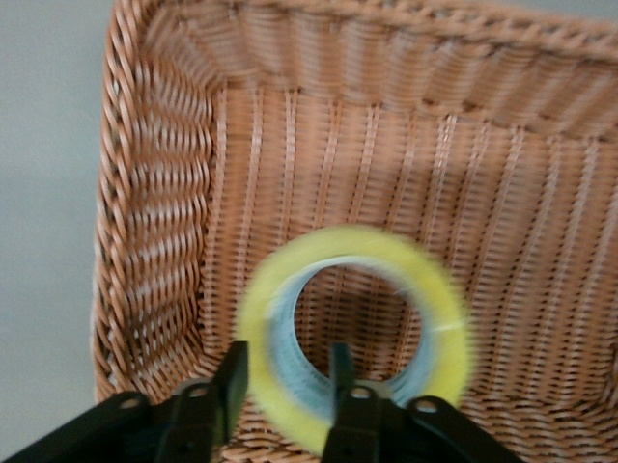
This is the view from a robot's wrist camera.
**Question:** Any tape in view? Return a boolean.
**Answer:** True

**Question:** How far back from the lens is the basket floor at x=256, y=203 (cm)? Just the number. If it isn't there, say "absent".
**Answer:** 23.1

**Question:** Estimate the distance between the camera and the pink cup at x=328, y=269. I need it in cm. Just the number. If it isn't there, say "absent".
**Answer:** absent

